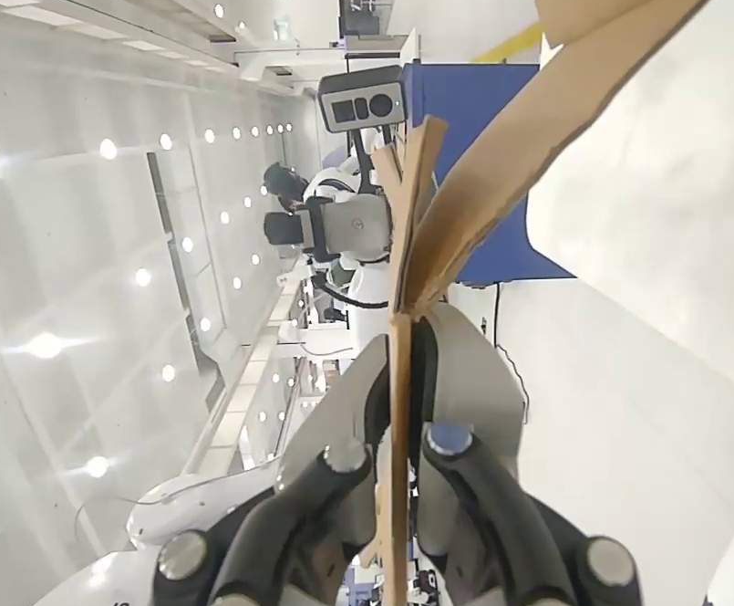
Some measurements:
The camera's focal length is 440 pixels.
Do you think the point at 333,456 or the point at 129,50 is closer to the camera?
The point at 333,456

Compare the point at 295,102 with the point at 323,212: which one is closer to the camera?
The point at 323,212

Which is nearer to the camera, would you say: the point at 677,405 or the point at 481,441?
The point at 481,441

